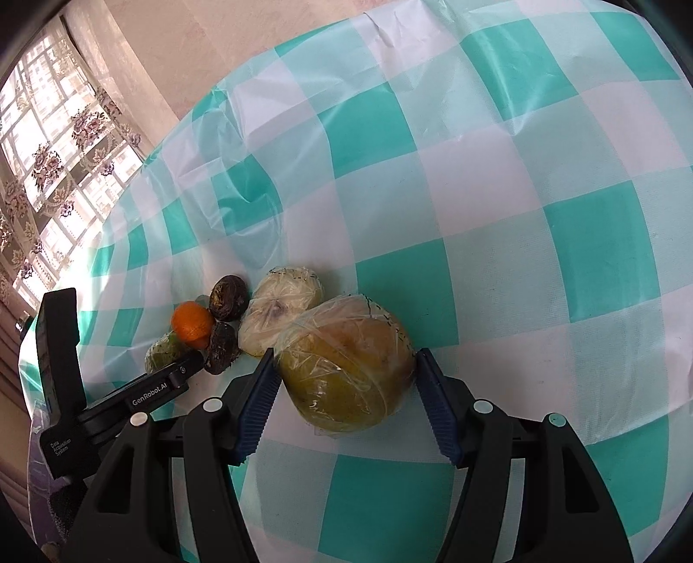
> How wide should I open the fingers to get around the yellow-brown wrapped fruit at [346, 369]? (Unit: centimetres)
5.3 cm
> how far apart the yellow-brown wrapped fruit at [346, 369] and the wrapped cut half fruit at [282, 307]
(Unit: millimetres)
76 mm
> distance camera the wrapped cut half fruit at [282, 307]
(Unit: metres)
0.157 m
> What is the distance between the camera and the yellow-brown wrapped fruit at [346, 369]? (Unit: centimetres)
9.4 cm
